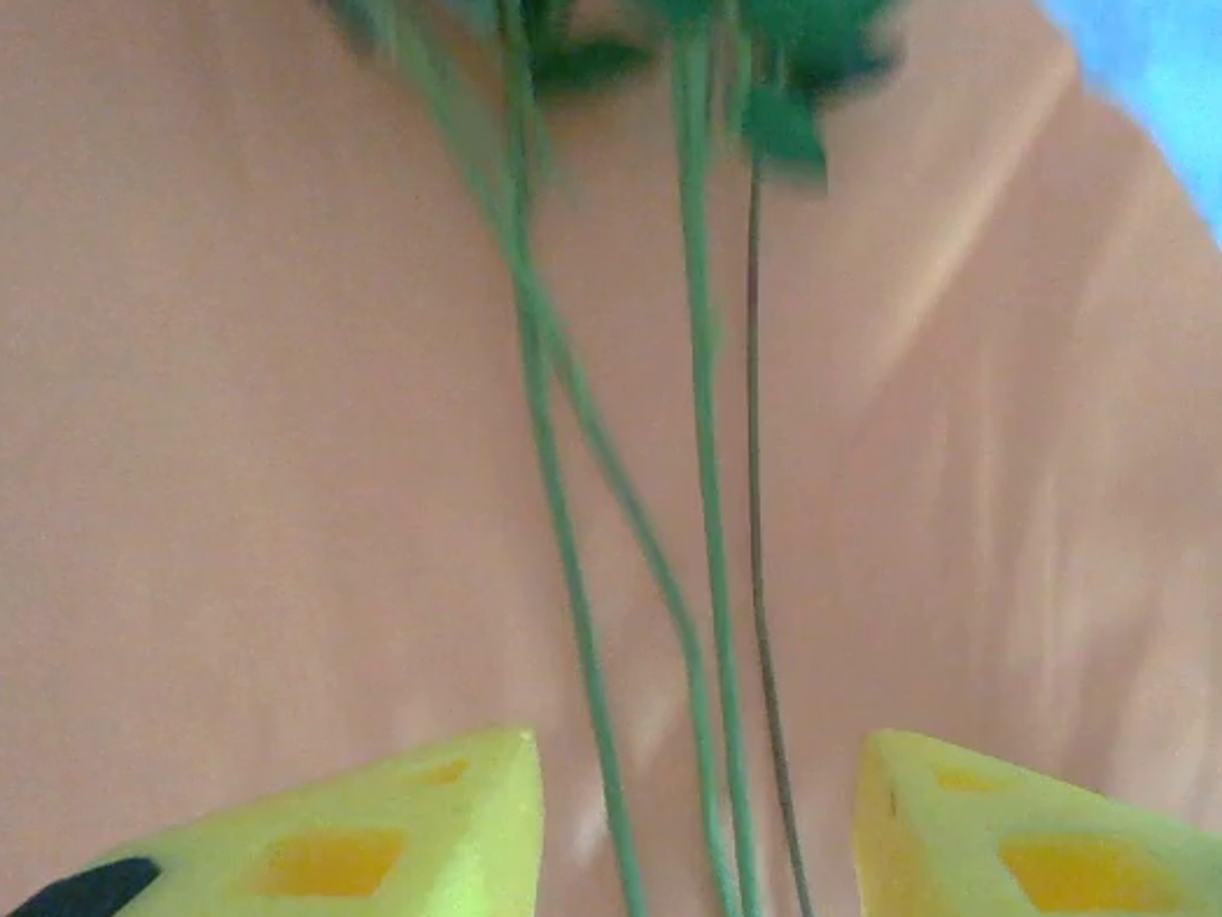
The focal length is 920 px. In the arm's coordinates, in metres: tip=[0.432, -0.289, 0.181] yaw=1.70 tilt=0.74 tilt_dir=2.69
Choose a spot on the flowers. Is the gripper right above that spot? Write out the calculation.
Flowers: at (700, 402)
Going straight down, the gripper lands at: (424, 645)
Error right in the image ≈ 0.081 m
Error up in the image ≈ 0.073 m
Image right, in the arm's axes = (cos(yaw), sin(yaw)) = (cos(1.70), sin(1.70)) = (-0.129, 0.992)
Image up, in the arm's axes = (-sin(yaw), cos(yaw)) = (-0.992, -0.129)
Move = error right × image right + error up × image up = 0.081 × (-0.129, 0.992) + 0.073 × (-0.992, -0.129) = (-0.083, 0.071) m
New position = tip + move = (0.432, -0.289) + (-0.083, 0.071) = (0.349, -0.218) m
Length of the move = √((-0.083)² + 0.071²) = 0.109 m
Lined up (within 0.02 m)? 0.109 ≥ 0.02, so no
